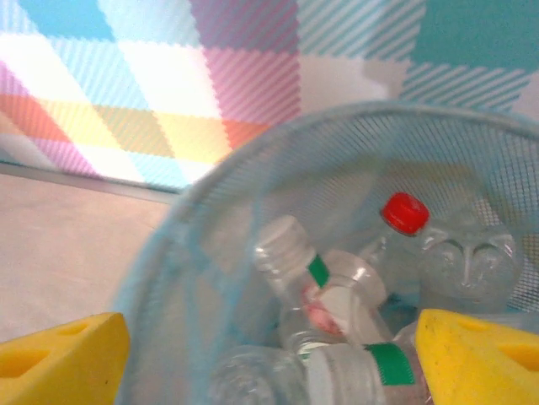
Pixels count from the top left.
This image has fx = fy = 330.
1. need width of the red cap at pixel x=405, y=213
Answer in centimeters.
2.9 centimeters
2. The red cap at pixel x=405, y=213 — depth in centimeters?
23.2 centimeters
